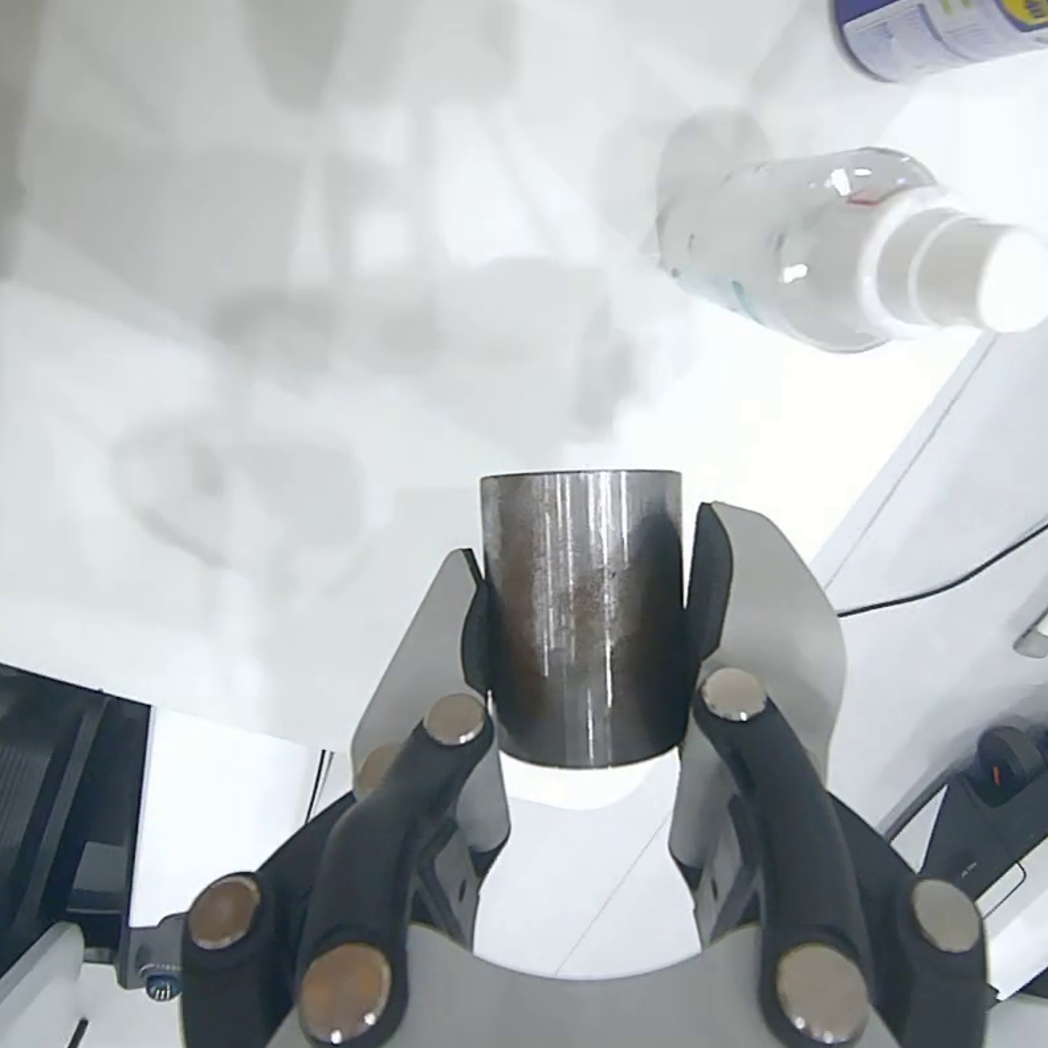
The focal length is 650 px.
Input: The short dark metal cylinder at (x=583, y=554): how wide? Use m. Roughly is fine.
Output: 0.03 m.
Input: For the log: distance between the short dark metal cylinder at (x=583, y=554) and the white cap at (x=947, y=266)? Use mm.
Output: 75 mm.
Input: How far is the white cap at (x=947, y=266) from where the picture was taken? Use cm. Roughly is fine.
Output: 10 cm.
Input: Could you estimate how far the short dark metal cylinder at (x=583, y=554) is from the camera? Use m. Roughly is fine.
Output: 0.10 m.
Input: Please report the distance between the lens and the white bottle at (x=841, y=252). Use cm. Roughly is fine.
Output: 12 cm.
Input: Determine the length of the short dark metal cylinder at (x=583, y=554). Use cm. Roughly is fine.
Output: 5 cm.
